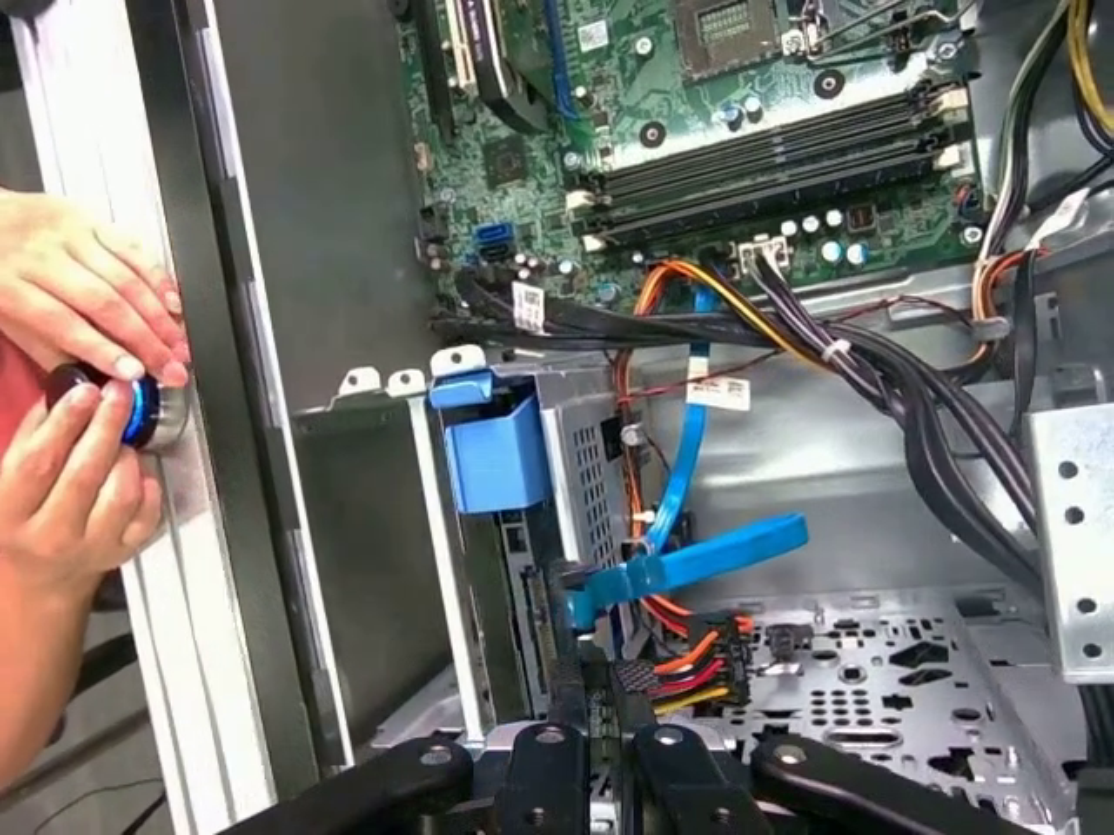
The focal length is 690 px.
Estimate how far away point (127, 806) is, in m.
1.59
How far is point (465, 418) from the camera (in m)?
0.20
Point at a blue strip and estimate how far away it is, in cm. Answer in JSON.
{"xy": [671, 508], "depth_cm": 27.0}
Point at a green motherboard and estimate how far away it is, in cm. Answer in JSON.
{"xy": [798, 129], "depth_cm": 28.6}
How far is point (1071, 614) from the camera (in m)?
0.15
